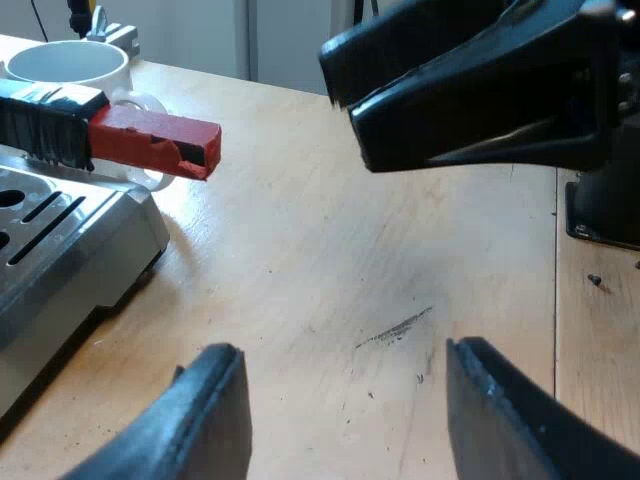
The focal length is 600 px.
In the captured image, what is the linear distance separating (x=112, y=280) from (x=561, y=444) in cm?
30.6

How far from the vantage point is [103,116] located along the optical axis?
0.23 m

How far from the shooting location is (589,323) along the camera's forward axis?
1.267ft

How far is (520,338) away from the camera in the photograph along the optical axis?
1.218ft

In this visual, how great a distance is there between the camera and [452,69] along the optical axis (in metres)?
0.17

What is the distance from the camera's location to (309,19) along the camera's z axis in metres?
1.11

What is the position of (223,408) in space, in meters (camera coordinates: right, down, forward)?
(-0.018, 0.026, 0.103)

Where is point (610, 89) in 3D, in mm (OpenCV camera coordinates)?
(77, -45, 167)

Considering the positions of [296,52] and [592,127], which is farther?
[296,52]

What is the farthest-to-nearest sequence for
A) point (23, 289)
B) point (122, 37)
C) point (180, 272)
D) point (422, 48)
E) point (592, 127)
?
point (122, 37) > point (180, 272) > point (23, 289) > point (422, 48) > point (592, 127)

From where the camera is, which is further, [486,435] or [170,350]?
[170,350]

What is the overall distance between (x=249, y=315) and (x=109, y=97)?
17.8 cm

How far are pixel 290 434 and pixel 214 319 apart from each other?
94 mm

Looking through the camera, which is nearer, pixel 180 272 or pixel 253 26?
pixel 180 272

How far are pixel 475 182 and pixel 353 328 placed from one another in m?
0.21

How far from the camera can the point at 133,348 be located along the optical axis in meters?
0.34

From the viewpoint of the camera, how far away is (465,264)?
42.5cm

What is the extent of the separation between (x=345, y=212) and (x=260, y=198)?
0.07 meters

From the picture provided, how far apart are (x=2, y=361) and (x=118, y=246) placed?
9.4 cm

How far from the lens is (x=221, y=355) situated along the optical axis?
110mm

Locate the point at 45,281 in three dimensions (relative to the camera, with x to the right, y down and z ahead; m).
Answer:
(-0.140, 0.013, 0.303)

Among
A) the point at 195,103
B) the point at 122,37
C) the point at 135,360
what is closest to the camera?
the point at 135,360

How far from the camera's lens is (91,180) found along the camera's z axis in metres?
0.38
